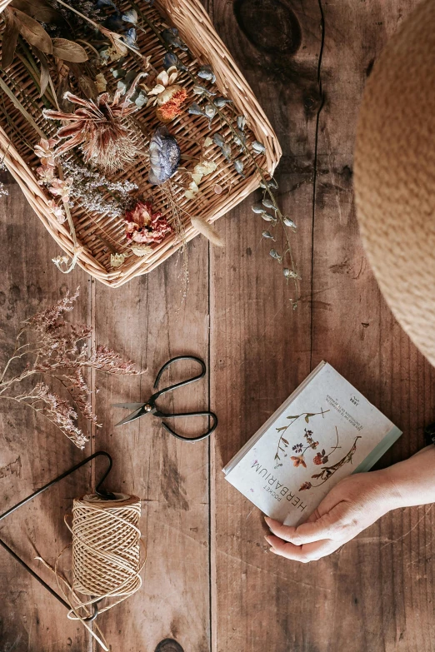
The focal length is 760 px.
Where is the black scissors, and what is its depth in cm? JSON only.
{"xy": [160, 415], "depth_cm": 85.9}
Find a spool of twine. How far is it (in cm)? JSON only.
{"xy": [106, 547], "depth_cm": 80.3}
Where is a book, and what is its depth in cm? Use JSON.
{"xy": [310, 446], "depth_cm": 86.1}
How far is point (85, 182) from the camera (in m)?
0.792
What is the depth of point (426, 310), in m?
0.445
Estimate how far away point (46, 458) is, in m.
0.875
